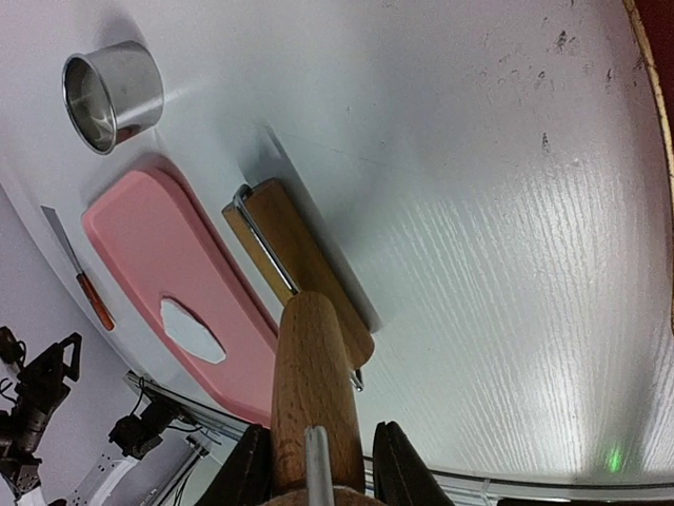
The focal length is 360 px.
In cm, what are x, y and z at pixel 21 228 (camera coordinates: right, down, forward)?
(-73.5, -6.1, 65.0)

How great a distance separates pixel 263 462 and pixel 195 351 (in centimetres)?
33.6

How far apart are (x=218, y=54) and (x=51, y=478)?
102.7 centimetres

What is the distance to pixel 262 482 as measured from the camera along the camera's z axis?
0.216 feet

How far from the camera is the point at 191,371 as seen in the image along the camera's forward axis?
43.6 centimetres

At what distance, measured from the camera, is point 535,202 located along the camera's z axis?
0.366ft

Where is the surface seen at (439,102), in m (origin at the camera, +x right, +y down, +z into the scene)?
(0.036, -0.050, 0.109)

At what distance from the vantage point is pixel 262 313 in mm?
250

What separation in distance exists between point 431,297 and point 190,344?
294 mm

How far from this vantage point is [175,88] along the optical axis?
163 mm

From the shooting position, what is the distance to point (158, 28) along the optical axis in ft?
0.47

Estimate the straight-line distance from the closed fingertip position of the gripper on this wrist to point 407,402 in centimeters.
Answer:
15.2

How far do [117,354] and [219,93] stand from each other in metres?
0.89

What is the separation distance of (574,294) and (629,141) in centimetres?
6.5

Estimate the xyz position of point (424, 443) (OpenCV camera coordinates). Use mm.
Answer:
(76, 151, 257)

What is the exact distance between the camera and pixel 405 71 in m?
0.11

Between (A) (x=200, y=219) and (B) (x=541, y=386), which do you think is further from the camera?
(A) (x=200, y=219)

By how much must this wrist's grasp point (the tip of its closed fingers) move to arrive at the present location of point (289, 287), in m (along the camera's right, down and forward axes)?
(-0.020, -0.037, 0.062)

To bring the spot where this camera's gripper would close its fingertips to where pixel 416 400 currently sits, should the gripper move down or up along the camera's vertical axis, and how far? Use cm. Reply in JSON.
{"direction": "down", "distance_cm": 4.5}

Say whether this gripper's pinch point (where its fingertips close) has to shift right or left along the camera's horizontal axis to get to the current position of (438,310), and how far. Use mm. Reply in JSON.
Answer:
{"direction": "right", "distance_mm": 49}

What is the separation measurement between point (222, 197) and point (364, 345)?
0.11 meters

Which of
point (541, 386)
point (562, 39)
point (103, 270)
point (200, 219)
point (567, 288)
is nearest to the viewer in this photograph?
point (562, 39)

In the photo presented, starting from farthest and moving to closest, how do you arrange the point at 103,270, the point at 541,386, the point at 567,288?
the point at 103,270, the point at 541,386, the point at 567,288

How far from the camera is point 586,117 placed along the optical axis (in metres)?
0.09

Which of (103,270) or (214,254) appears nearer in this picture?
(214,254)

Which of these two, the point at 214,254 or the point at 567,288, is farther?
the point at 214,254

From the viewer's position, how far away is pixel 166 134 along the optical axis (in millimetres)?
188
